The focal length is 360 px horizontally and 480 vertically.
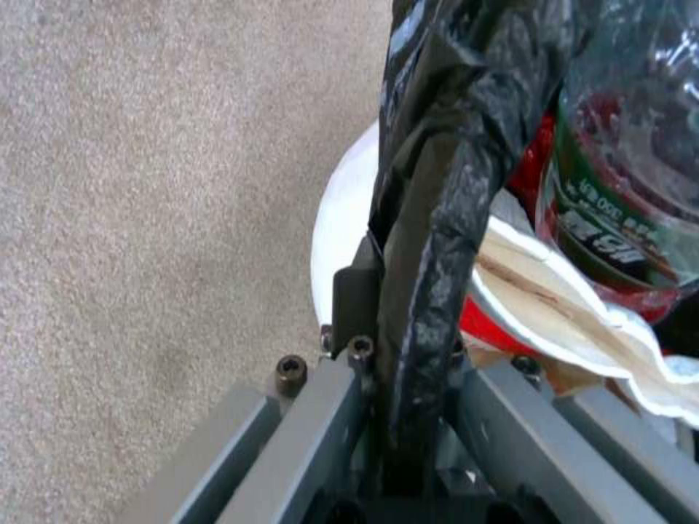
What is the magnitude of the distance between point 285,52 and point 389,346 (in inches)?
13.63

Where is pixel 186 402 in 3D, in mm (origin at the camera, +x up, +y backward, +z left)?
(-102, -338, 156)

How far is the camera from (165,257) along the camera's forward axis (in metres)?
0.329

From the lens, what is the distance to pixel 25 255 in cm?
29.0

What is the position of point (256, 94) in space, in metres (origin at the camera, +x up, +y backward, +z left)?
(0.128, -0.359, 0.094)

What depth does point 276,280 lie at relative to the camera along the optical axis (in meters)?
0.369

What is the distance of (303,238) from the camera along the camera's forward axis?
1.250 ft

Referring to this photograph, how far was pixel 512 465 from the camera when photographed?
0.252ft

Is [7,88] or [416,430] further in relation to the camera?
[7,88]

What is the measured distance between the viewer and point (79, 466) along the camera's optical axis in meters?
0.305

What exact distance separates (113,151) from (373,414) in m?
0.325

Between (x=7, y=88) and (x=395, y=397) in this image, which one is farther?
(x=7, y=88)

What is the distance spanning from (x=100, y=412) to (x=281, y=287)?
181mm

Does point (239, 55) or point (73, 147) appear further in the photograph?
point (239, 55)

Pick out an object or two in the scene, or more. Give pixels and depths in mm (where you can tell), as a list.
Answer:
- black bag (444,188): 76 mm
- green-labelled bottle (619,210)

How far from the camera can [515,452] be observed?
0.247 feet

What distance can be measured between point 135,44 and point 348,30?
21.4cm

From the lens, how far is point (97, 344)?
0.309m
